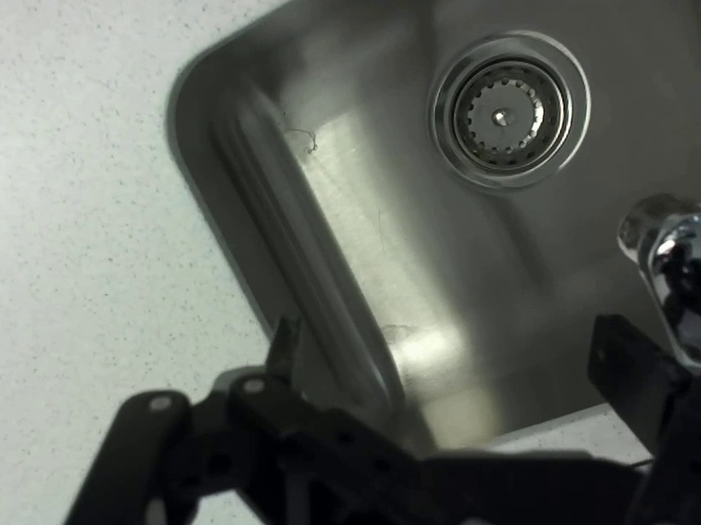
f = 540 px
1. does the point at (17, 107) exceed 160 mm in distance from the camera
Yes.
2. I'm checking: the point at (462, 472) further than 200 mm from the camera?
No.
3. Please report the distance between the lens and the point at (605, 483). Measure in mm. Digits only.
90
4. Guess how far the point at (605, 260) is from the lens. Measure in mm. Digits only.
426
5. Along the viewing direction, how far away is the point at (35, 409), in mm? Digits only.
348
